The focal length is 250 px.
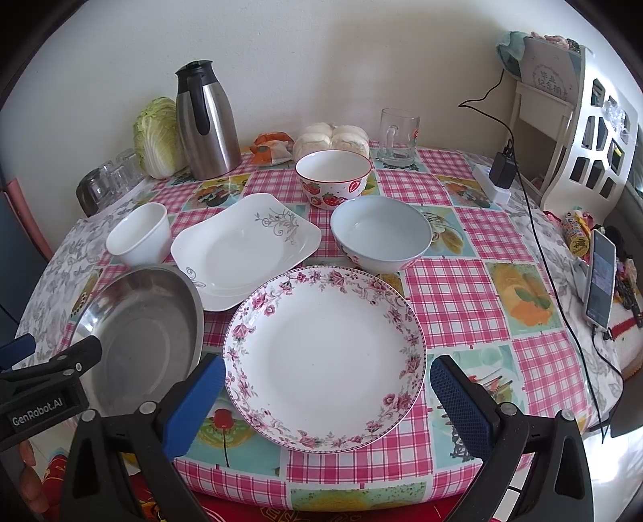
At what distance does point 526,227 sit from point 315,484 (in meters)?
0.520

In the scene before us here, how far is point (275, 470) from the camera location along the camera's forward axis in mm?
160

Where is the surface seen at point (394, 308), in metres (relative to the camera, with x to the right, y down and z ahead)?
(0.068, 0.025, 0.237)

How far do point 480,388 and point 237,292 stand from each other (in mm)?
252

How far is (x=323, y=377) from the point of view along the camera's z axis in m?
0.212

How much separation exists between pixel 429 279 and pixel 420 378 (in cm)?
13.9

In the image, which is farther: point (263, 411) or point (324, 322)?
point (324, 322)

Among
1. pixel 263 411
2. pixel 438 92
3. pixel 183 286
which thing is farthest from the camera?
pixel 438 92

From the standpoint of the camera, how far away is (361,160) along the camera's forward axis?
0.363 metres

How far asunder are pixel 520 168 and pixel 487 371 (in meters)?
0.761

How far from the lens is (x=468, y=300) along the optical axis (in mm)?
262

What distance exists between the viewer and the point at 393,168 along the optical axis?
46.7 centimetres

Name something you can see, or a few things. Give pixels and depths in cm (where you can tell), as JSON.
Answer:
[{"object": "glass mug", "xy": [397, 136]}, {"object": "phone", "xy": [601, 281]}, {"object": "steel thermos", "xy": [204, 125], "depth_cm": 34.6}, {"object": "cabbage", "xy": [156, 136], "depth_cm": 39.0}, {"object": "charger cable", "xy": [533, 226]}, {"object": "floral round plate", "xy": [325, 361], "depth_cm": 22.2}]

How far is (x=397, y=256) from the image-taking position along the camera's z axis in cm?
27.3

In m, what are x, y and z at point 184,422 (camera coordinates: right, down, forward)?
(-0.048, 0.047, 0.064)

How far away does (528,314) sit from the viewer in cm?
24.3

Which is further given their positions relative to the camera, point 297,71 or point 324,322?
point 297,71

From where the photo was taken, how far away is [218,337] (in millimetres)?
244
